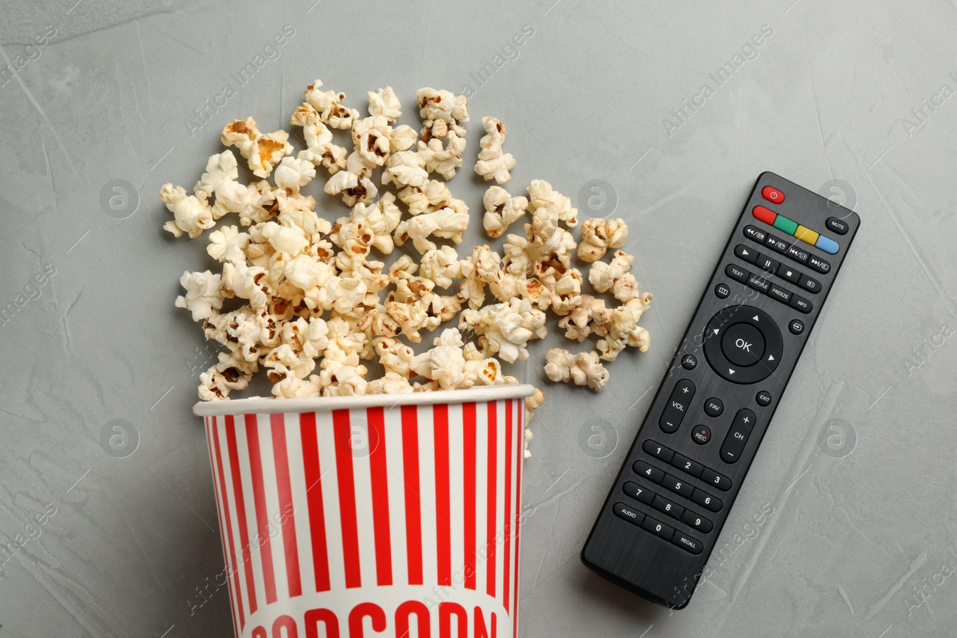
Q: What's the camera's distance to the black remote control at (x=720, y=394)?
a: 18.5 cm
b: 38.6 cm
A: b
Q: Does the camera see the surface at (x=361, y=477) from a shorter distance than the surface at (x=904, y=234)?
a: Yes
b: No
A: a
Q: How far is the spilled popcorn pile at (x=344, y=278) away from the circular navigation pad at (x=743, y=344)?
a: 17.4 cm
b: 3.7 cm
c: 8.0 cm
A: a
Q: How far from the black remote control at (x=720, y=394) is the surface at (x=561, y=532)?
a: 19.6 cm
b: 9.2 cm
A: b
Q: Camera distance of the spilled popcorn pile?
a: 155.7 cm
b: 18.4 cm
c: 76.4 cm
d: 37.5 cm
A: d
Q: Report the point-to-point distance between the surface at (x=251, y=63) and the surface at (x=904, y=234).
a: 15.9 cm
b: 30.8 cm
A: b
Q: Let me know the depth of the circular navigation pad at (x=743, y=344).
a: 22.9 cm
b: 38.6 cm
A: b
